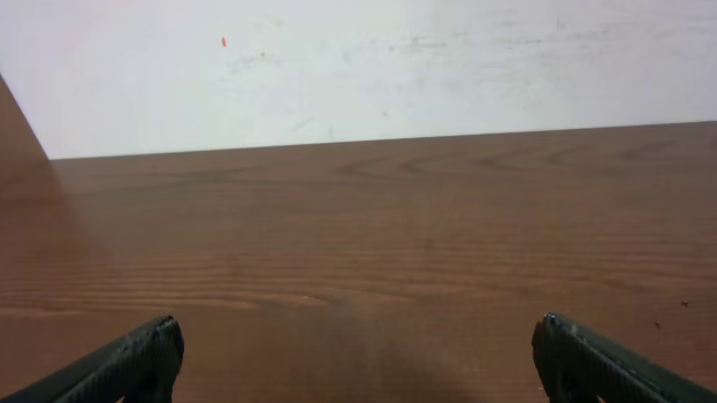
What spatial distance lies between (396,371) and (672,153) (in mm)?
514

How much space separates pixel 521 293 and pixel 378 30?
0.406 m

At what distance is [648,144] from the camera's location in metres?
0.541

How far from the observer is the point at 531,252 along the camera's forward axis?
1.197 ft

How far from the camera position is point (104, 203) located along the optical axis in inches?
20.03

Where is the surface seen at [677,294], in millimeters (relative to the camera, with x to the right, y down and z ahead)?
(267, 78, 308)

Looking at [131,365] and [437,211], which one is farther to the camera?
[437,211]

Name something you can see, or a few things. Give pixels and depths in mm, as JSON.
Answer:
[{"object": "white wall", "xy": [357, 63], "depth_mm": 562}]

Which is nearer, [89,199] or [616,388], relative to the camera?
[616,388]

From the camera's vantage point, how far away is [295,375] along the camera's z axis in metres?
0.271

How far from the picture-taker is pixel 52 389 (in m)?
0.060

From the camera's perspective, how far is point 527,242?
1.237 ft

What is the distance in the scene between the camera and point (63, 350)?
30.3 centimetres

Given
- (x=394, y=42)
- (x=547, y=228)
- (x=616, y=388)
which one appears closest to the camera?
(x=616, y=388)

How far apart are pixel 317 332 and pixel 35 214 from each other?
0.451 meters

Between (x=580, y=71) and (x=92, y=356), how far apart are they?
2.182 ft

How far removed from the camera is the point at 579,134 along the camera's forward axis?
23.14 inches

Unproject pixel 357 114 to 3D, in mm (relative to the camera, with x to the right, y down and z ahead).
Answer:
(-2, -140, 602)
